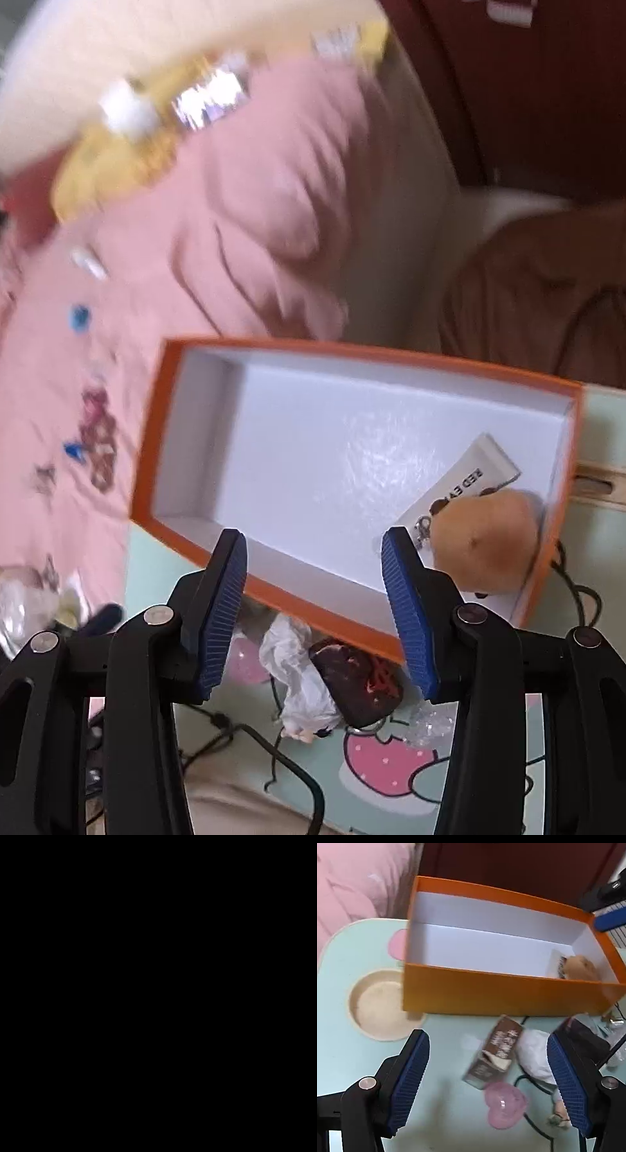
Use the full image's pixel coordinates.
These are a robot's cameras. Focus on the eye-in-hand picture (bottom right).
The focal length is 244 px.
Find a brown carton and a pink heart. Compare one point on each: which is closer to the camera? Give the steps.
Brown carton: pixel (495, 1052), depth: about 15.4 cm
Pink heart: pixel (506, 1108), depth: about 17.5 cm
Compare the depths: 15.4 < 17.5
Answer: brown carton
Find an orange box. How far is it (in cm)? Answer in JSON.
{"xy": [512, 988], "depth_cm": 20.1}
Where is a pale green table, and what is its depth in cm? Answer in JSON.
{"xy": [341, 1047], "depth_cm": 17.2}
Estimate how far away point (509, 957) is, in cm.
29.5
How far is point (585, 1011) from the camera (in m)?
0.26
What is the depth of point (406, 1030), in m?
0.20
